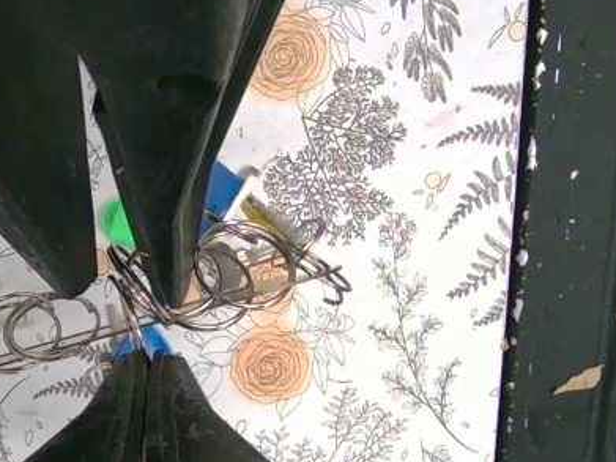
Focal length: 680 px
pixel (460, 300) z-depth (mm) = 345
pixel (460, 300) to pixel (77, 191) straight line (mm) = 242
pixel (374, 259) / pixel (549, 194) distance (mm) = 85
